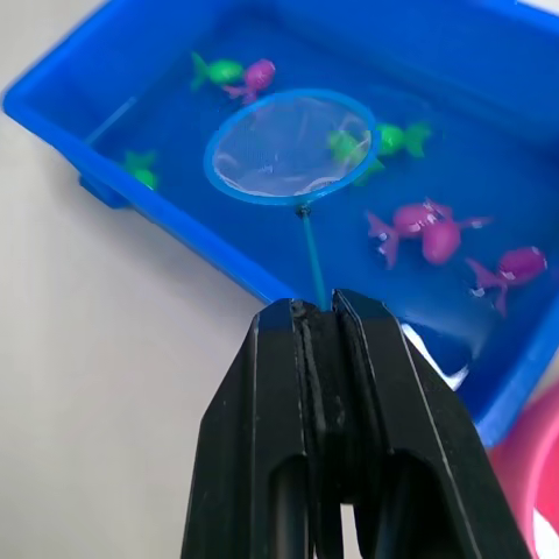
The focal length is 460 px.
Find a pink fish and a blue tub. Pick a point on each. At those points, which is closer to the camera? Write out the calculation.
Pink fish: pixel (259, 76), depth ~ 29.1 cm
Blue tub: pixel (524, 133), depth ~ 25.5 cm
Depths: 25.5 < 29.1
Closer to the camera: blue tub
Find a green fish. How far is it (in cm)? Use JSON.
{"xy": [225, 72], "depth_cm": 30.0}
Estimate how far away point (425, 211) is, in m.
0.239
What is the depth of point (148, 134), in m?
0.297
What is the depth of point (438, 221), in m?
0.236
